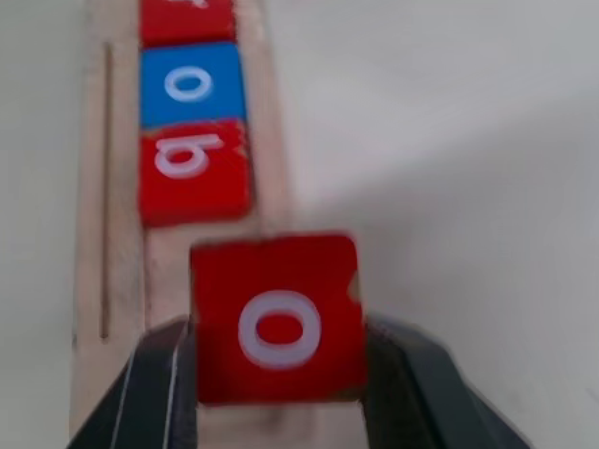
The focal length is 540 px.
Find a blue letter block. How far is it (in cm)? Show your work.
Pixel: (191, 81)
Edge pixels: (141, 89), (241, 79)
Span in pixels = √((241 − 141)² + (89 − 79)²) = 100 px
Physical span ≈ 3.1 cm
Distance from the camera = focal length × physical span / span in pixels = 540 × 3.1 / 100 = 16.7 cm
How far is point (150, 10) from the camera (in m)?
0.177
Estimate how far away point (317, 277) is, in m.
0.098
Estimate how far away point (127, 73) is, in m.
0.176
